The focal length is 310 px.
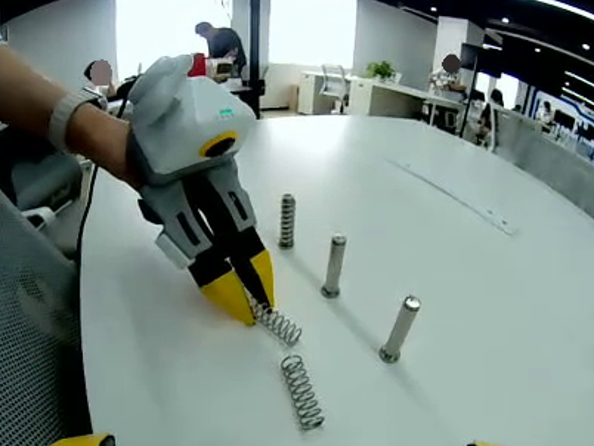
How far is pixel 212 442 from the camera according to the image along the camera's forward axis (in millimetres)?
152

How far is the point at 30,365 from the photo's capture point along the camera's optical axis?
16.3 centimetres

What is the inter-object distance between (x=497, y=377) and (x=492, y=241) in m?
0.25

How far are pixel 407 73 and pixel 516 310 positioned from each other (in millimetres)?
5644

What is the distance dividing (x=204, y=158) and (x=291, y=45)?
497.7 centimetres

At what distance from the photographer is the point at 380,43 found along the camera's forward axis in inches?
180.09

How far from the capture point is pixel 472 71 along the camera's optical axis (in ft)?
9.90

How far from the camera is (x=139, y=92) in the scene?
0.518 feet

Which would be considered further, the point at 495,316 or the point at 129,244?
the point at 129,244

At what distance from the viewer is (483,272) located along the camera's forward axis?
33.0cm

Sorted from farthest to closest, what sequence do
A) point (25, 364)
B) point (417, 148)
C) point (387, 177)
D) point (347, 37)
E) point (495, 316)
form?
point (347, 37)
point (417, 148)
point (387, 177)
point (495, 316)
point (25, 364)

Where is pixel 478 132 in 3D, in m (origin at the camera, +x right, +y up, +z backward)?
(2.066, 1.160, -3.115)

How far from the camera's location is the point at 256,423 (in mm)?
167

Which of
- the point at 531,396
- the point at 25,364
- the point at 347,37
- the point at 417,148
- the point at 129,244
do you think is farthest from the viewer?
the point at 347,37

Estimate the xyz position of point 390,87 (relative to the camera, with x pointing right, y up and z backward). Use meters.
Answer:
(1.056, 1.586, -3.252)

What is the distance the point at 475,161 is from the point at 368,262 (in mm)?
672

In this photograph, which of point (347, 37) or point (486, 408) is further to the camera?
point (347, 37)

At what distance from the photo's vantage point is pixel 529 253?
38.8 cm

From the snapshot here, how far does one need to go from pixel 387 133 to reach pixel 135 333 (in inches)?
33.43

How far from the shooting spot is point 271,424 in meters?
0.17

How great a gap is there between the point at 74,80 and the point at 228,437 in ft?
16.00

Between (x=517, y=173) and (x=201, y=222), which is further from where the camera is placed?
(x=517, y=173)

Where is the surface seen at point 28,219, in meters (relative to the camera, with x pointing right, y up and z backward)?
(-0.950, 0.079, -0.828)
